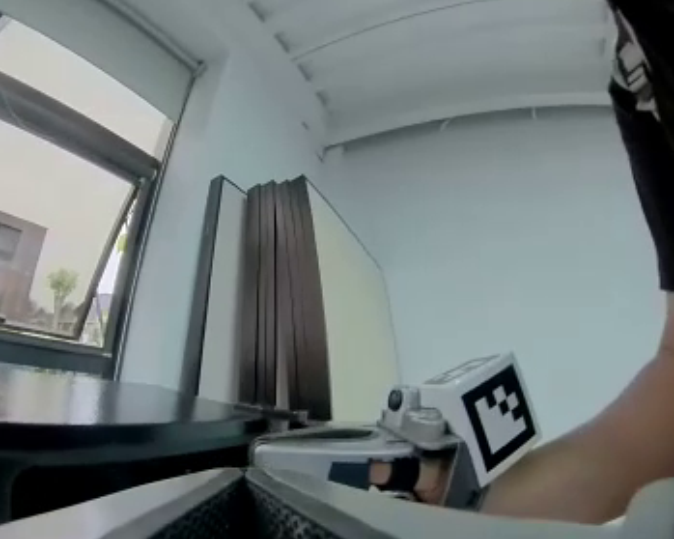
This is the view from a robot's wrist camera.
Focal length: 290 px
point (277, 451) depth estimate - 0.16 m.
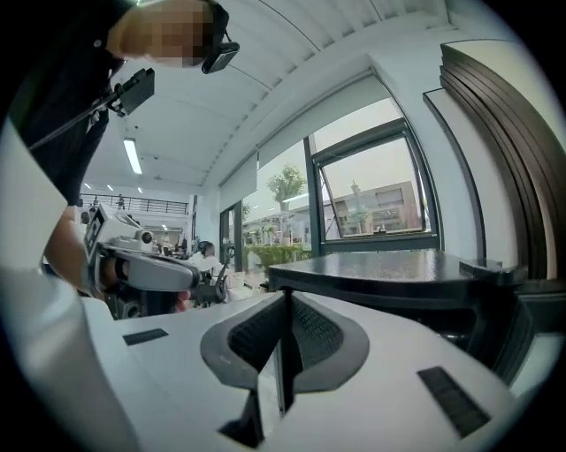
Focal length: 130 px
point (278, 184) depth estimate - 1.62 m.
